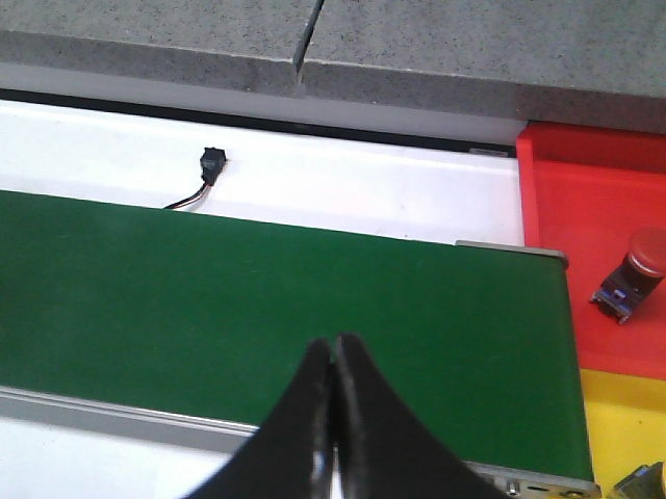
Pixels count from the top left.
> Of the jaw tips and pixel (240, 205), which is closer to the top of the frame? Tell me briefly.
Pixel (240, 205) is closer to the top edge than the jaw tips.
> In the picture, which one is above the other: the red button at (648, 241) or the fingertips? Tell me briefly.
The red button at (648, 241) appears above the fingertips in the picture.
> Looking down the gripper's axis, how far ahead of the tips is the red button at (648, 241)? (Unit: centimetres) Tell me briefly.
Estimated 24.1 cm.
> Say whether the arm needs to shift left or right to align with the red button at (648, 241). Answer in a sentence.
That's right.
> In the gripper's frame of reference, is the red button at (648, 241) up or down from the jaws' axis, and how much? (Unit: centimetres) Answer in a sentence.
The TCP, moving up or down in the gripper's own frame to center on the red button at (648, 241), needs to go 5.8 cm down.
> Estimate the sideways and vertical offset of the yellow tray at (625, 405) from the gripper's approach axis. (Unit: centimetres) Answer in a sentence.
The gripper should go 20.5 cm to the right and 16.9 cm down.
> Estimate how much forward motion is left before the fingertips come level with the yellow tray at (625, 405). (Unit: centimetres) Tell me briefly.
About 20.4 cm, forward only.
